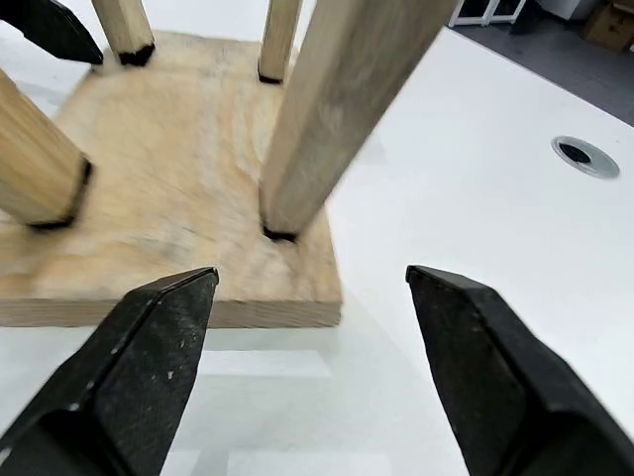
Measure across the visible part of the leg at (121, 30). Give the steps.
Real size ≈ 2.9 cm
Edge pixels: (107, 36), (148, 22)
Size in pixels = √((148 − 107)² + (36 − 22)²) = 43 px
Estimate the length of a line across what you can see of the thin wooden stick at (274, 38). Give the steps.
Real size ≈ 1.9 cm
Edge pixels: (264, 37), (291, 42)
Size in pixels = √((291 − 264)² + (42 − 37)²) = 27 px
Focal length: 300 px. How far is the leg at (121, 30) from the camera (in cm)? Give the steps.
Distance from the camera = focal length × real size / size in pixels = 300 × 2.9 / 43 = 20.2 cm
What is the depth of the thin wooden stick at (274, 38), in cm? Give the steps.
Distance from the camera = focal length × real size / size in pixels = 300 × 1.9 / 27 = 21.1 cm
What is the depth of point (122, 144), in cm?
16.4
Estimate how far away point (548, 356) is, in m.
0.054
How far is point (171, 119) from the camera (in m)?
0.184
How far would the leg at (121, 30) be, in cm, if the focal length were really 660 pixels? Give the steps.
Distance from the camera = focal length × real size / size in pixels = 660 × 2.9 / 43 = 44.5 cm
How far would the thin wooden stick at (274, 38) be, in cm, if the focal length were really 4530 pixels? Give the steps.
Distance from the camera = focal length × real size / size in pixels = 4530 × 1.9 / 27 = 318.8 cm
